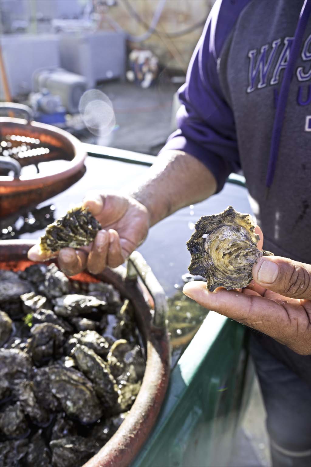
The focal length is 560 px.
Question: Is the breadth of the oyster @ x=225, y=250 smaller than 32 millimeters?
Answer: Nope.

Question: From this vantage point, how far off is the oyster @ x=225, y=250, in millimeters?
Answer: 522

